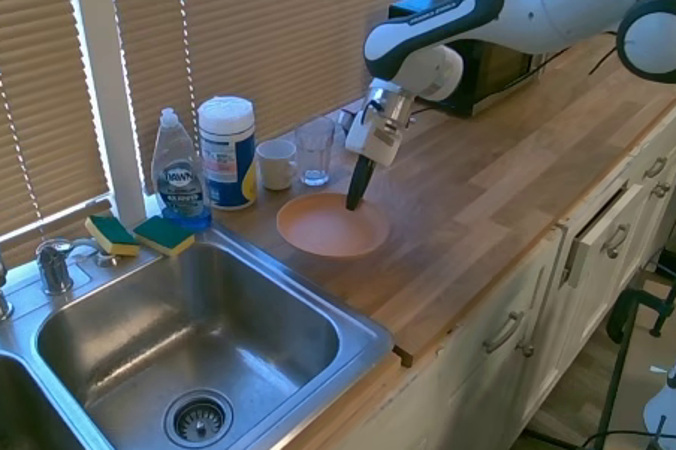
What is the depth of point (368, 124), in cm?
103.2
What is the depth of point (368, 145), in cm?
105.1
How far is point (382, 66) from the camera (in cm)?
96.9
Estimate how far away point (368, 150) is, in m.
1.058
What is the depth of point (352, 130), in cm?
104.1
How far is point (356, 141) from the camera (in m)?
1.033
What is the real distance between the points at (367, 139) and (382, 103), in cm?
8.8
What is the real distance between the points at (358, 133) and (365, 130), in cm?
1.4
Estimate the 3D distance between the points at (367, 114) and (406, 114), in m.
0.099
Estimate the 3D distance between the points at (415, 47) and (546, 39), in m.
0.187
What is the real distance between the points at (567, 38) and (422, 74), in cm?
23.5
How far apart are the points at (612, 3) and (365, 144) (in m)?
0.423
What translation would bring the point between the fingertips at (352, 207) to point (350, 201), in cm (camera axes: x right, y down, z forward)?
-0.4, -1.2, -0.7
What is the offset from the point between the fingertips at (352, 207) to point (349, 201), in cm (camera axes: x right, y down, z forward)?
-0.6, -1.1, -0.5
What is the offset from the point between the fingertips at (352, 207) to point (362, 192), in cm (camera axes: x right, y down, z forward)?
1.9, -2.8, -0.6
